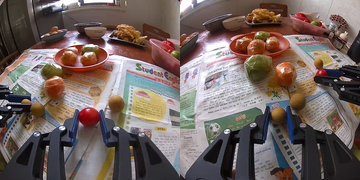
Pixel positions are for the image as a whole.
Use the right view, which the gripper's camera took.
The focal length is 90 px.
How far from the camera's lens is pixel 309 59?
0.694ft

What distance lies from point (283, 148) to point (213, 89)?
156mm

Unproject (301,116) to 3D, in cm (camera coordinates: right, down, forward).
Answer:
(5.0, 4.3, 12.7)

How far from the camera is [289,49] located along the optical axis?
22.5 centimetres

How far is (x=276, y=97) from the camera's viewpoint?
0.14 m

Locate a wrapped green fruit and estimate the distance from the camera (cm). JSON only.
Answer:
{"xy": [257, 67], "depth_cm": 13.3}

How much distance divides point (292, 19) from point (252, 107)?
1.381 feet

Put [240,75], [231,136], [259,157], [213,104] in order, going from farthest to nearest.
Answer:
[240,75], [213,104], [259,157], [231,136]

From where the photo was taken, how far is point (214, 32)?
1.031 ft

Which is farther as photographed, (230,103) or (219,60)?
(219,60)

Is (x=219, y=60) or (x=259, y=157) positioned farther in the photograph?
(x=219, y=60)

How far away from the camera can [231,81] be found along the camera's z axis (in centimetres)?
15.2

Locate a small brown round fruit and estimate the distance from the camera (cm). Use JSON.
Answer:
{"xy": [278, 115], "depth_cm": 10.6}

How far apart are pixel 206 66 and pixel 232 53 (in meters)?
0.08

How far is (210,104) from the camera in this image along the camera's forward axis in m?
0.12

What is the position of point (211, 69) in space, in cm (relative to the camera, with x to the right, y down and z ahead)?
(-14.1, -4.8, 16.6)

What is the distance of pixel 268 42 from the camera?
0.615ft

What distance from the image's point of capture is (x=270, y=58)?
0.15 m

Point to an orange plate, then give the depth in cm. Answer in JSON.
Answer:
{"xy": [232, 48], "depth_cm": 18.2}

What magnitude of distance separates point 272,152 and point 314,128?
76mm
